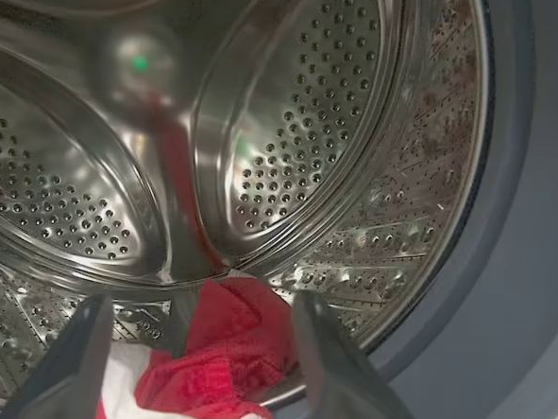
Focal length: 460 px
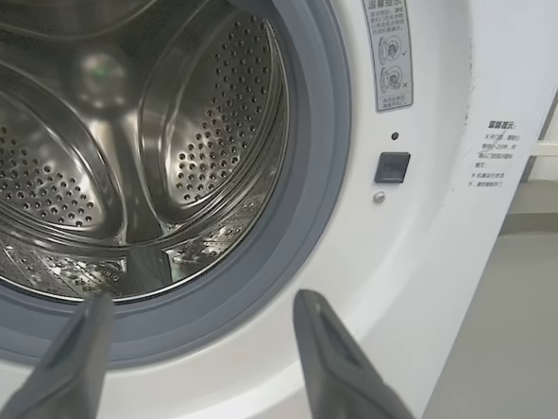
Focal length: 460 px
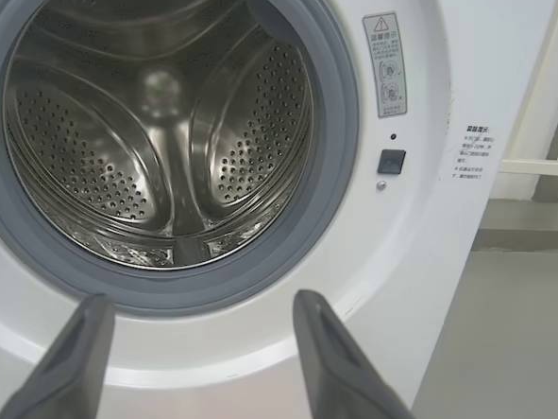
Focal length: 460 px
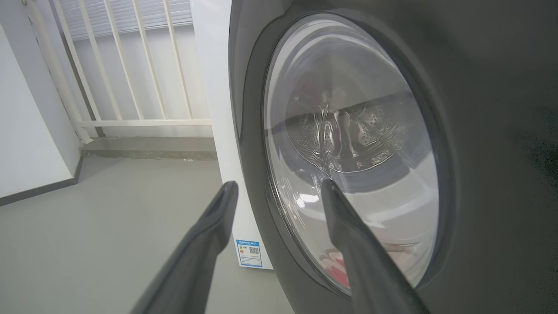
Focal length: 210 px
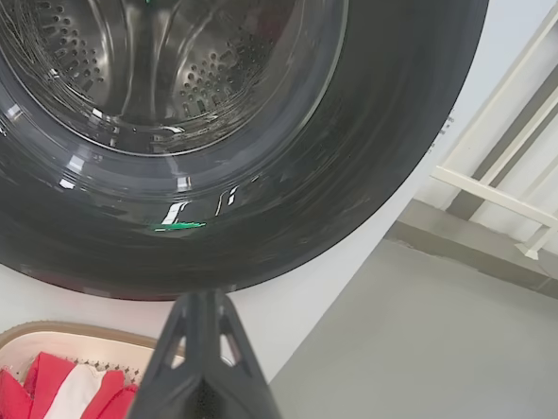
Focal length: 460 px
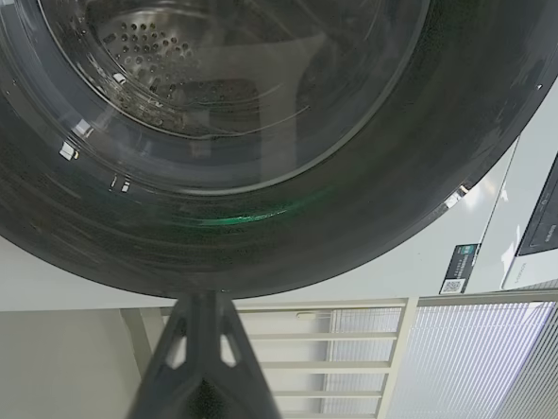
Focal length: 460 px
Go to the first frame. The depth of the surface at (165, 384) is 0.212 meters.
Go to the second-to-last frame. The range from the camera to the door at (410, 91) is 0.383 meters.
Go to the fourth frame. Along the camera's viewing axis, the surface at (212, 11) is 0.351 meters out.
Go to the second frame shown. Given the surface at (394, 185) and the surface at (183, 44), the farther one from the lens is the surface at (183, 44).
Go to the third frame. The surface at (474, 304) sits 1.144 meters from the camera.
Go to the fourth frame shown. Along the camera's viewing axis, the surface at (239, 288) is 0.574 meters out.
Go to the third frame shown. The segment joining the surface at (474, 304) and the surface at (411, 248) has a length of 0.792 meters.
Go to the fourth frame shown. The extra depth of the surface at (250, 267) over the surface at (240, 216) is 0.094 meters.
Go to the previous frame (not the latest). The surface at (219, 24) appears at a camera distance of 0.380 meters.
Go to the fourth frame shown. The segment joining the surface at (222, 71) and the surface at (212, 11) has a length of 0.099 meters.
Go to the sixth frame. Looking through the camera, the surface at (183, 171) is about 0.397 meters away.
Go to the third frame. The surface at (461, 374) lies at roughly 0.897 meters from the camera.
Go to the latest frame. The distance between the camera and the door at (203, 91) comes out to 0.369 meters.
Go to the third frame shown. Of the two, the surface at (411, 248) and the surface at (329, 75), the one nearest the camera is the surface at (329, 75).
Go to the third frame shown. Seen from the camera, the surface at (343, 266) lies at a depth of 0.464 meters.
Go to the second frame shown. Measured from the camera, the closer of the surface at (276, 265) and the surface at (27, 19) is the surface at (276, 265).
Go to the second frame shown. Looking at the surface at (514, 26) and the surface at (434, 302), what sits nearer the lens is the surface at (514, 26).
